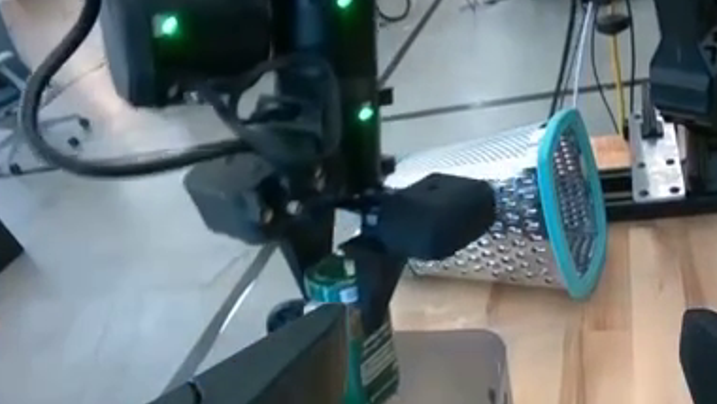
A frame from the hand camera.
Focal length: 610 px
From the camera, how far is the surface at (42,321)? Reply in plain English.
It's about 8.4 feet away.
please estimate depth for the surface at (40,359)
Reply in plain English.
Close to 7.7 feet.
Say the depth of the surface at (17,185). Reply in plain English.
Around 12.9 feet.
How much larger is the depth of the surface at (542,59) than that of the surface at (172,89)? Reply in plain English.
9.3 feet, approximately.
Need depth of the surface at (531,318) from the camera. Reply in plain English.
1.7 feet, roughly.
